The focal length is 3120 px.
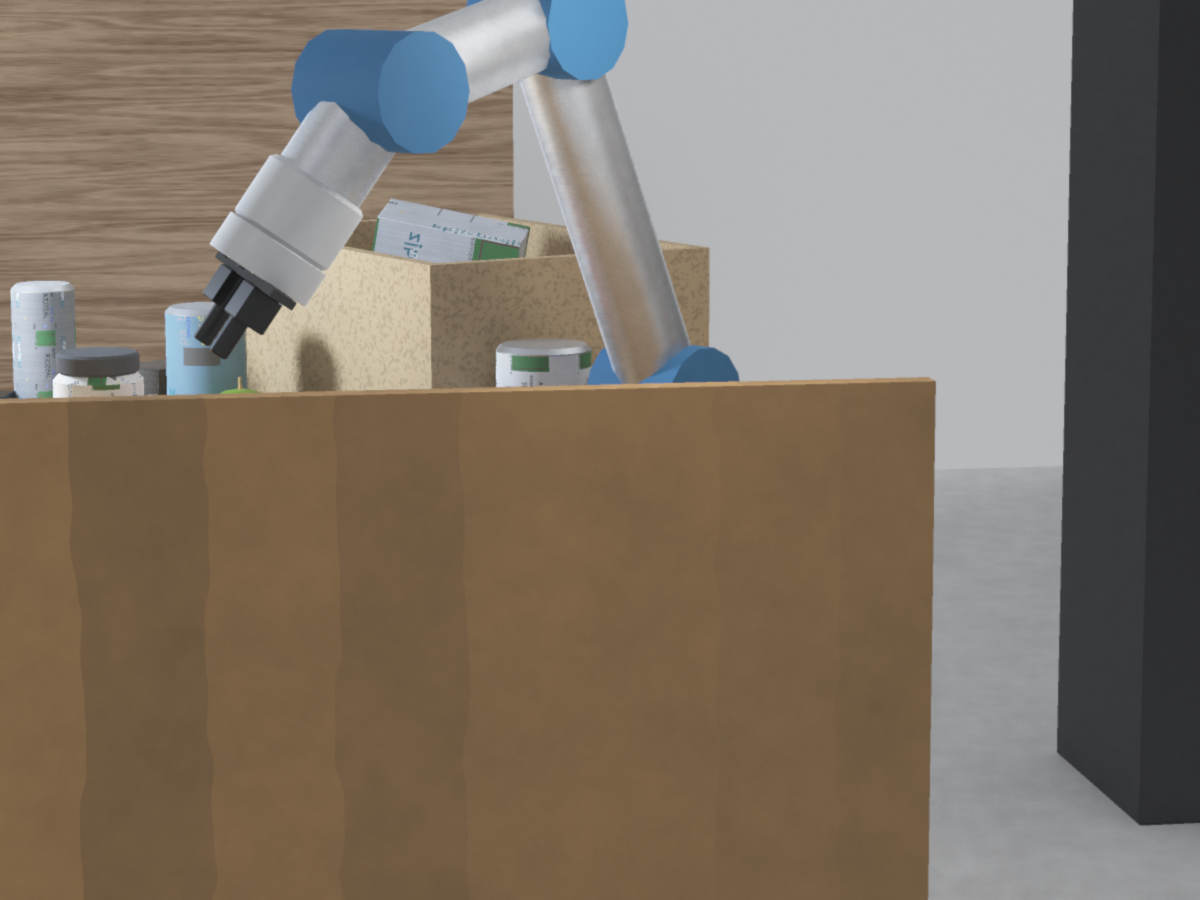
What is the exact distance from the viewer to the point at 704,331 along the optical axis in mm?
2572

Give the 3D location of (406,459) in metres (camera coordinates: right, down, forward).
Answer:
(-0.125, 0.006, 2.023)

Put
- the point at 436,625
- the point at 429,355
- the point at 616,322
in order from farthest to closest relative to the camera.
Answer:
the point at 429,355
the point at 616,322
the point at 436,625

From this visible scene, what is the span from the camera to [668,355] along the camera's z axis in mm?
2241

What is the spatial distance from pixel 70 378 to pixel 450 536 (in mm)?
369

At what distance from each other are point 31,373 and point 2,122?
143.8 centimetres

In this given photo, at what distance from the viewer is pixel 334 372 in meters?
2.589

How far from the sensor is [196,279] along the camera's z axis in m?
4.056

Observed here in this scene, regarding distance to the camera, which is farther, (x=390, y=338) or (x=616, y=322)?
(x=390, y=338)

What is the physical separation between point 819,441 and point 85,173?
2140 millimetres

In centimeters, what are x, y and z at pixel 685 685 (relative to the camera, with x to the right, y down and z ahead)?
(5.7, 15.6, 207.5)

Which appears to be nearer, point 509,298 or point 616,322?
point 616,322

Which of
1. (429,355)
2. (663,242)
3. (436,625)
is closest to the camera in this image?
(436,625)

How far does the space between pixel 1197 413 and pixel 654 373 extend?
220.0 centimetres

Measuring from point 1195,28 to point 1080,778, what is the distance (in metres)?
1.141

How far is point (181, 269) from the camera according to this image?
159.47 inches

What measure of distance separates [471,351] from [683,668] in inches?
18.60

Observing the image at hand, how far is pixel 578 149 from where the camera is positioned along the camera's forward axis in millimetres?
2166

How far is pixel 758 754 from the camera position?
2091mm

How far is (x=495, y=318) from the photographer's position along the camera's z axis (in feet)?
8.093

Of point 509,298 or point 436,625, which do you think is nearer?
point 436,625

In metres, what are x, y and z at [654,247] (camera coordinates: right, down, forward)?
(0.039, -0.144, 2.218)

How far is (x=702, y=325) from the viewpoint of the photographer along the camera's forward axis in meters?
2.570
